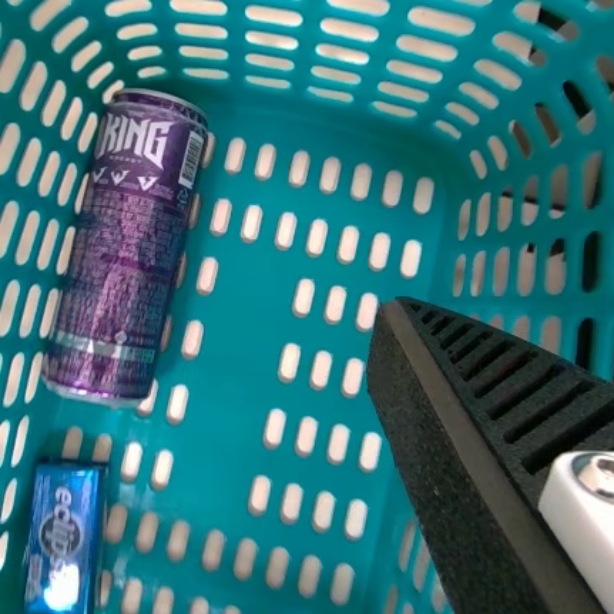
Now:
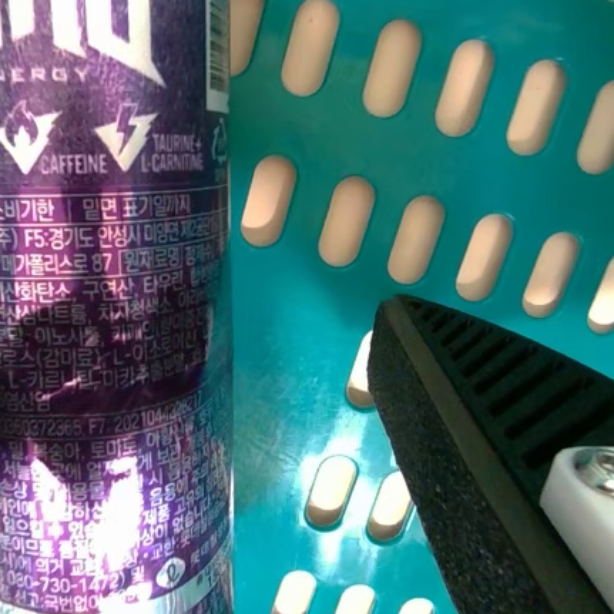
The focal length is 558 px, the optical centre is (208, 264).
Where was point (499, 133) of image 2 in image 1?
[315, 184]
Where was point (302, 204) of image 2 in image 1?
[234, 216]
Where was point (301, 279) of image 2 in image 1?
[236, 249]
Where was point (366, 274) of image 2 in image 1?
[265, 246]
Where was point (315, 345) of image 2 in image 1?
[245, 280]
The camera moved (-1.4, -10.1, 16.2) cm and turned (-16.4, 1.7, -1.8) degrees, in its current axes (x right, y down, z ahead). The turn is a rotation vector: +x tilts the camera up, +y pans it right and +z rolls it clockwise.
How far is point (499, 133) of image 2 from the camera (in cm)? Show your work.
Same point in image 1: (315, 184)
Lens distortion: small
Without the rotation = (315, 184) rotated by (16.4, -1.7, 1.8) degrees = (312, 14)
Disparity in x = 312 - 499 = -187 px
Pixels from centre = 312 - 208 = 104 px
Depth = (focal length * move right - pixels from centre * move ahead) / disparity = (558 * (-1.4) - 104 * 16.2) / (-187) = (-781.2 - 1684.8) / (-187) = -2466 / (-187) = 13.2 cm
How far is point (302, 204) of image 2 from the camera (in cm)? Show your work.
Same point in image 1: (234, 216)
Lens distortion: small
Without the rotation = (234, 216) rotated by (16.4, -1.7, 1.8) degrees = (223, 47)
Disparity in y = 47 - 204 = -157 px
Pixels from centre = 47 - 264 = -217 px
Depth = (focal length * move down - pixels from centre * move ahead) / disparity = (558 * (-10.1) - (-217) * 16.2) / (-157) = (-5635.8 - (-3515.4)) / (-157) = -2120.4 / (-157) = 13.5 cm
